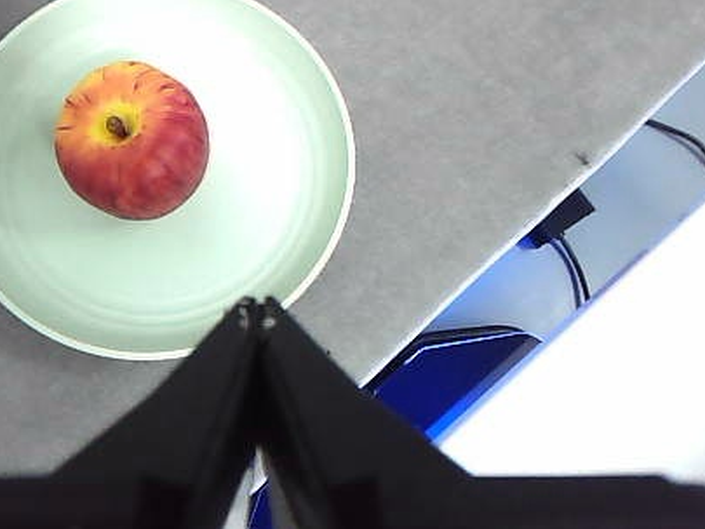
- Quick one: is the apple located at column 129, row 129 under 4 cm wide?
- Nope.
